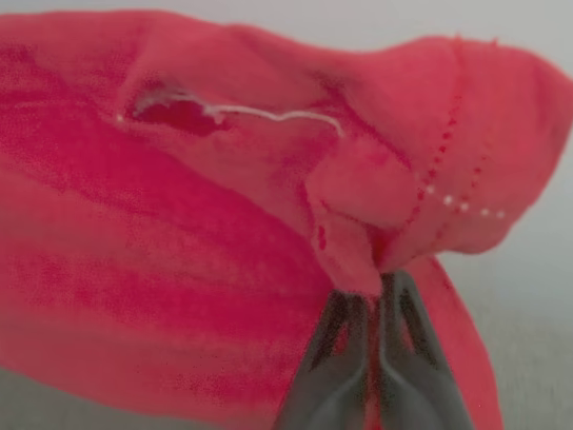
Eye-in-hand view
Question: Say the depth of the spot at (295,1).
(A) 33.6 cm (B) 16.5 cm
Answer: A

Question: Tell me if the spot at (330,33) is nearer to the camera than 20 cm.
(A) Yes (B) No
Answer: B

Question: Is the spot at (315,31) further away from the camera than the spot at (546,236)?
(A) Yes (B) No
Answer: B

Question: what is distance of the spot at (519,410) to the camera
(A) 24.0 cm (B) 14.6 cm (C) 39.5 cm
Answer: A

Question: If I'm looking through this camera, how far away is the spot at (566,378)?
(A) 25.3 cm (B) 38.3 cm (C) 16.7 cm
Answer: A

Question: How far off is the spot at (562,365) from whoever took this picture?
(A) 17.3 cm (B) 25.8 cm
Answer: B

